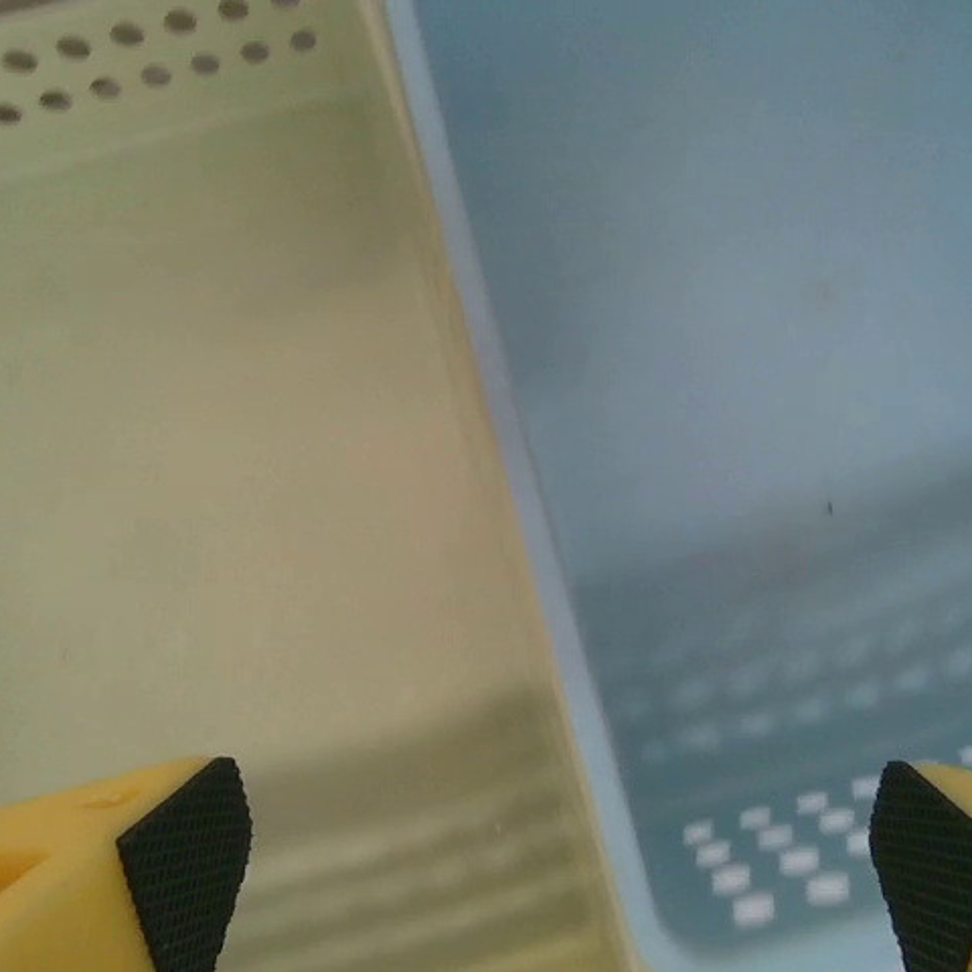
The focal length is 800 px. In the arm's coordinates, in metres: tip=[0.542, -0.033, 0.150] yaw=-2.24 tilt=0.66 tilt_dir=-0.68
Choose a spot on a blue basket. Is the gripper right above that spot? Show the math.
Blue basket: pixel (833, 278)
Going straight down, the gripper lands at: (559, 749)
Offset right in the image ≈ 0.083 m
Offset up in the image ≈ 0.131 m
Image right, in the arm's axes = (cos(yaw), sin(yaw)) = (cos(-2.24), sin(-2.24)) = (-0.620, -0.784)
Image up, in the arm's axes = (-sin(yaw), cos(yaw)) = (0.784, -0.620)
Move = offset right × image right + offset up × image up = 0.083 × (-0.620, -0.784) + 0.131 × (0.784, -0.620) = (0.051, -0.146) m
New position = tip + move = (0.542, -0.033) + (0.051, -0.146) = (0.593, -0.179) m
Length of the move = √(0.051² + (-0.146)²) = 0.155 m
Lined up (within 0.02 m)? 0.155 ≥ 0.02, so no
